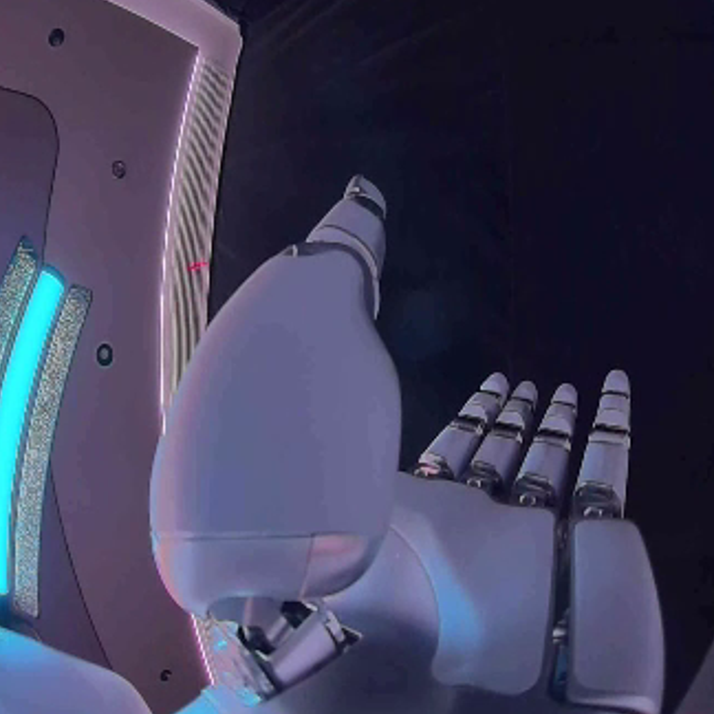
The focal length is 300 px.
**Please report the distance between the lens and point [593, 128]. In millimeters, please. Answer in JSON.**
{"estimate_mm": 328}

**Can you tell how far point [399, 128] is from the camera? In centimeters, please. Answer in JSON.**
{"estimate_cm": 58.1}

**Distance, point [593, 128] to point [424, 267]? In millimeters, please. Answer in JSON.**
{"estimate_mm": 387}

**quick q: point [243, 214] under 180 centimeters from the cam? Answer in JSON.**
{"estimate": true}

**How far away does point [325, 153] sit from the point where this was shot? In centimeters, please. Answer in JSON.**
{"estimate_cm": 74.4}

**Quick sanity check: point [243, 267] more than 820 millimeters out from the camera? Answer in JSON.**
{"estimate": true}

